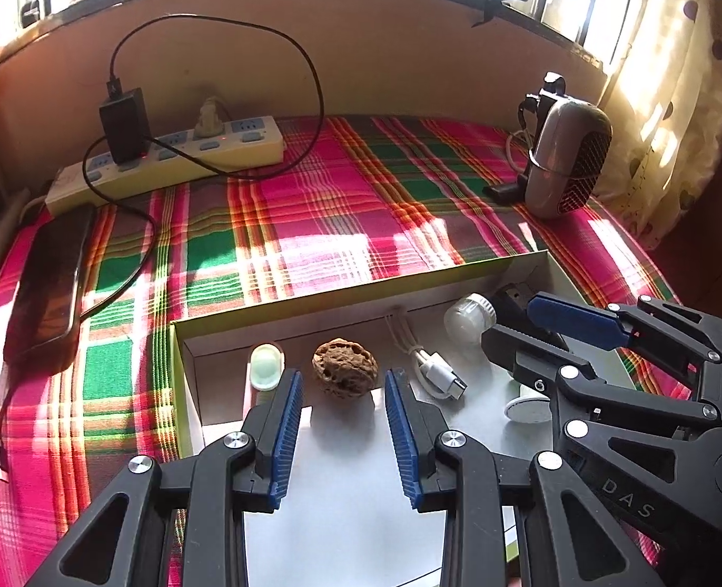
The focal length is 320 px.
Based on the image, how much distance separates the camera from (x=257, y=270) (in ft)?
0.663

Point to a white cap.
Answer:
(468, 311)

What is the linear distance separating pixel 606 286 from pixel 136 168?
465 millimetres

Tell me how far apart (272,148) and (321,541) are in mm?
304

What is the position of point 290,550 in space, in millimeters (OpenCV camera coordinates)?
(-29, 114, 108)

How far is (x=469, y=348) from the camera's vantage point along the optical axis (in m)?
0.188

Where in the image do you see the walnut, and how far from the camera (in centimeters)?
(345, 368), 14.1 centimeters

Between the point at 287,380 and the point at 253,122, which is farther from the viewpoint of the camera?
the point at 253,122

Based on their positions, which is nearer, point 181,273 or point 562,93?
point 181,273

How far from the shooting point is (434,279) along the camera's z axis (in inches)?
7.12

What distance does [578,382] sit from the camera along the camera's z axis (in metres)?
0.092

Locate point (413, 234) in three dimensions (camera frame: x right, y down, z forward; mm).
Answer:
(41, -46, 249)

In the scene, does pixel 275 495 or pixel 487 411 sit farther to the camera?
pixel 487 411

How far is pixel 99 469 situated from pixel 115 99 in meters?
0.295

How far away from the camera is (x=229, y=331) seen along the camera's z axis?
15.1 centimetres

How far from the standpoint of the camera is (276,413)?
0.089m

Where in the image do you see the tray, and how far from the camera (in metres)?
(395, 300), 0.182 metres

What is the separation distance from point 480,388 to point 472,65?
1.501 ft

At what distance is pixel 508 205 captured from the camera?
0.309 metres

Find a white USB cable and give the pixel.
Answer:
(434, 371)

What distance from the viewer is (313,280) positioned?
0.670 feet
